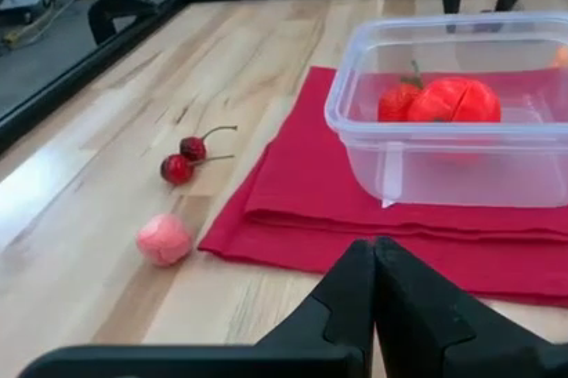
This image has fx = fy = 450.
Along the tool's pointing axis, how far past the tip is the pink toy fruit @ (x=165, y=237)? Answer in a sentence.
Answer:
The axial distance from the jaws to the pink toy fruit @ (x=165, y=237) is 5.6 inches.
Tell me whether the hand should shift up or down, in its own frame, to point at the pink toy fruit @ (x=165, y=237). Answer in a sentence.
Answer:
In gripper coordinates, pointing straight at the pink toy fruit @ (x=165, y=237) requires the gripper to move down.
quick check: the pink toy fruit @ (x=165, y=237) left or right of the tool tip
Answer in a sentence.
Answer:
The pink toy fruit @ (x=165, y=237) lies to the gripper's left.
